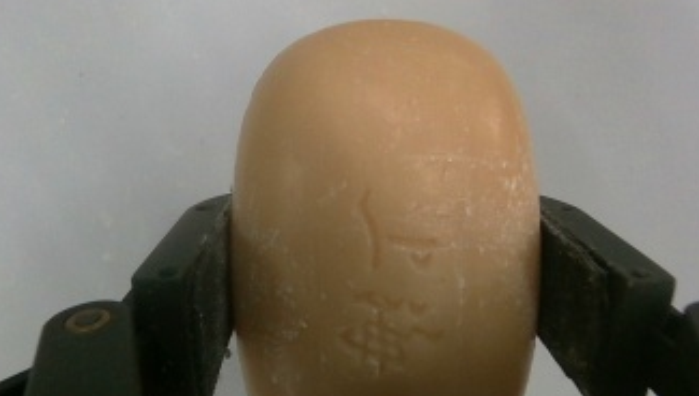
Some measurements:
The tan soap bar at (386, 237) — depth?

2.6 in

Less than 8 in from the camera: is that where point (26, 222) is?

yes

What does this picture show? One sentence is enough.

It shows a robot-style gripper with dark jaws holding a tan, rounded object that looks like a bar of soap with engraved marks, against a plain grey background.

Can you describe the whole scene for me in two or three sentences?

A smooth, tan object with a rounded end, resembling a bar of soap, is held between two dark gripper jaws. Its face has some shallow engraved marks and whitish scuffs. Behind it is a plain, light grey surface.

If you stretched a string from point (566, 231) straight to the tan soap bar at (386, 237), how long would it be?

1.3 in

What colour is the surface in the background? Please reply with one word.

Grey

